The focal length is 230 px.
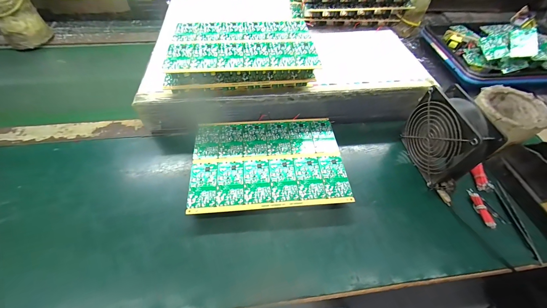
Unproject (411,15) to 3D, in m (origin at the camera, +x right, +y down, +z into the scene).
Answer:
(0.375, -0.377, 0.637)

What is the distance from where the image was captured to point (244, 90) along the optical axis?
1.333 feet

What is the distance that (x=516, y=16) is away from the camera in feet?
2.03

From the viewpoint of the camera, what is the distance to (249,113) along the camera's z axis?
16.51 inches

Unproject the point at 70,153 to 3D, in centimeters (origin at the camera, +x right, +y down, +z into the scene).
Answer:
(-35.9, 0.0, 41.4)

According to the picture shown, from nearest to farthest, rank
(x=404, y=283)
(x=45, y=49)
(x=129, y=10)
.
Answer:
(x=404, y=283) < (x=45, y=49) < (x=129, y=10)

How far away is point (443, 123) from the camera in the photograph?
0.34m

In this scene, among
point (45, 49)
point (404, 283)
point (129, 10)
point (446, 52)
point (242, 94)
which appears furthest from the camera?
point (129, 10)

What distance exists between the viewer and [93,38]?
664mm

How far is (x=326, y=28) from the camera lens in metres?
0.55

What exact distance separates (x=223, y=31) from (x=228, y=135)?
19.3 cm

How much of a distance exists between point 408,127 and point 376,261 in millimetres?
242

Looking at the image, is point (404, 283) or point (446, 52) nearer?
point (404, 283)

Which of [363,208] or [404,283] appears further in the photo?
[363,208]

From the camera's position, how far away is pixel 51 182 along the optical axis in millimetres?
379

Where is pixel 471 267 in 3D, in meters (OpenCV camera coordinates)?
(0.269, 0.153, 0.317)

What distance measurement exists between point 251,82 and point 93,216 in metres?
0.31

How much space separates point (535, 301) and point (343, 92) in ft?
3.28

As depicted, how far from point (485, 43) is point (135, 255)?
81.3cm

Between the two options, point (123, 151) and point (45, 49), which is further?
point (45, 49)

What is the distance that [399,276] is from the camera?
1.009 ft

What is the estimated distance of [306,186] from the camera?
356 millimetres

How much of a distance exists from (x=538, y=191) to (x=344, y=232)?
0.995 ft
